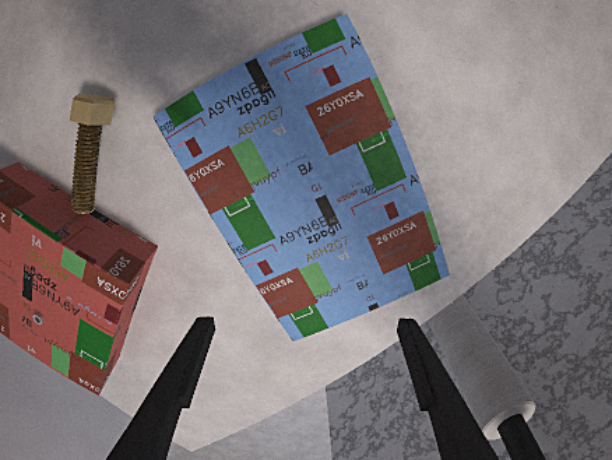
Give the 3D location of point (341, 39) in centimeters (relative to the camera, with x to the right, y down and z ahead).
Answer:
(2.3, -12.2, 19.1)

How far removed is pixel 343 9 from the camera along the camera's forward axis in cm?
19.0

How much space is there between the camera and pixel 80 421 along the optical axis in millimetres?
386

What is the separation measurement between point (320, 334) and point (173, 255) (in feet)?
0.483

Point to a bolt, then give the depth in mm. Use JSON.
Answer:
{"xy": [88, 146], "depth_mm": 200}

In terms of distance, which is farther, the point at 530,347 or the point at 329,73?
the point at 530,347

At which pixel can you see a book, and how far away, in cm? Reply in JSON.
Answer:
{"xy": [309, 179], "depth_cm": 22.8}

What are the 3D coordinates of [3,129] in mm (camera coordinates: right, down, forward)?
(-273, -90, 206)

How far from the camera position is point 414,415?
1.887ft

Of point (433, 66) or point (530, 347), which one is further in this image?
point (530, 347)

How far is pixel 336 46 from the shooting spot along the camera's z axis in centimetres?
19.3

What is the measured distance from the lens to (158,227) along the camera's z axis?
249mm

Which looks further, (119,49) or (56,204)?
(56,204)

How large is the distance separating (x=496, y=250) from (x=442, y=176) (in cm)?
9.4

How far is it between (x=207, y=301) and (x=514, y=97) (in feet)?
1.005

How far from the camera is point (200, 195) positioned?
0.230 metres

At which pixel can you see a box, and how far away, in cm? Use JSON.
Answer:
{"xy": [55, 273], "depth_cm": 19.7}

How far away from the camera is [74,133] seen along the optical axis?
8.45 inches

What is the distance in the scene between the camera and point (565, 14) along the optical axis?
18.2 centimetres

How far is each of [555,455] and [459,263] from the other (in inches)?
15.40
